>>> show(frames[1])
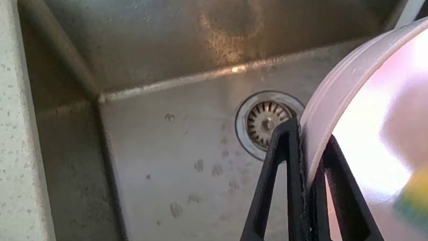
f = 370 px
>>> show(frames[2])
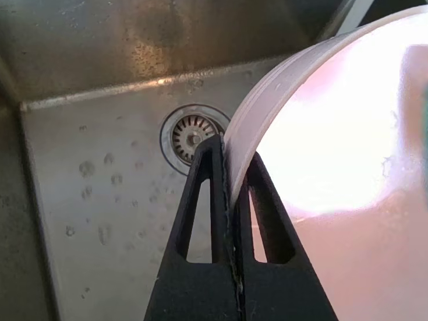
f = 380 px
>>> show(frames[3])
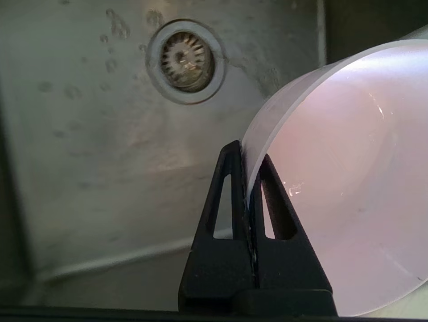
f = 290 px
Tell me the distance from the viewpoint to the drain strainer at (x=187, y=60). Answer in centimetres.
39.8 cm
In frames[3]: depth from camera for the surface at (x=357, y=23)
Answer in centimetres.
40.8 cm
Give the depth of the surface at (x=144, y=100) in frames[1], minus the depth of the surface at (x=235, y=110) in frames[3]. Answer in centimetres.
9.7 cm
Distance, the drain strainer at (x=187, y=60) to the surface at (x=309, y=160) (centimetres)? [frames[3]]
27.6 cm
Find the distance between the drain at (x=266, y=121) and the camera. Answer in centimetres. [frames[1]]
53.7 cm
